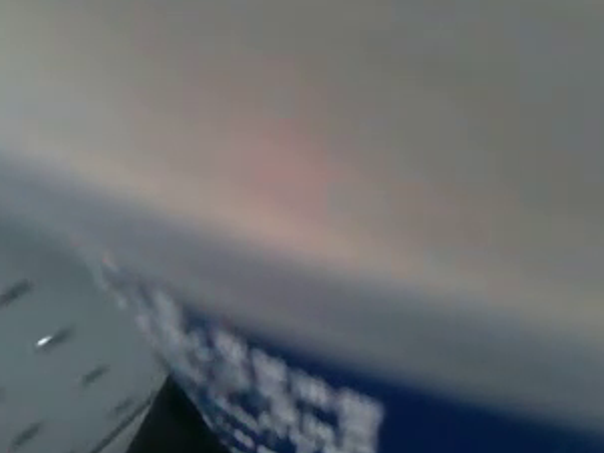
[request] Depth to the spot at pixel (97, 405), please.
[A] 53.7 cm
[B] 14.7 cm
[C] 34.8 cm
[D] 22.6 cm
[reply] D
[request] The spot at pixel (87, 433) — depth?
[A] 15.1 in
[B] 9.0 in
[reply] B
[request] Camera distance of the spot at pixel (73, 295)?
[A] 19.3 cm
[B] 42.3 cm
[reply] A
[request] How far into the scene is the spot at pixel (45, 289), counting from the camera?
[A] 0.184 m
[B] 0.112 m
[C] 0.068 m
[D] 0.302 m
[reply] A
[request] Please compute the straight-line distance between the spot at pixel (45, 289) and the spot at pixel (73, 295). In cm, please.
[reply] 1.0 cm.
